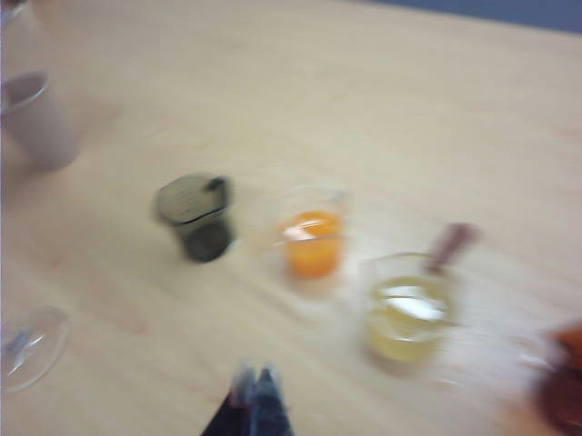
Input: What is the depth separation between the spot at (x=530, y=16) and the spot at (x=55, y=20), the farther of the two?
A: 1.587 meters B: 0.882 meters C: 0.272 meters D: 0.490 meters
Output: C
Input: Camera distance of the spot at (x=317, y=106)?
A: 0.514 meters B: 0.255 meters
Output: A
Input: How far away does the spot at (x=553, y=73) sit from the point where this was shot?
A: 2.154 meters B: 0.488 meters C: 0.801 meters D: 1.313 meters
Output: B
Input: What's nearer the camera in this picture, the spot at (x=264, y=54) or the spot at (x=485, y=65)?
A: the spot at (x=485, y=65) B: the spot at (x=264, y=54)
Output: A
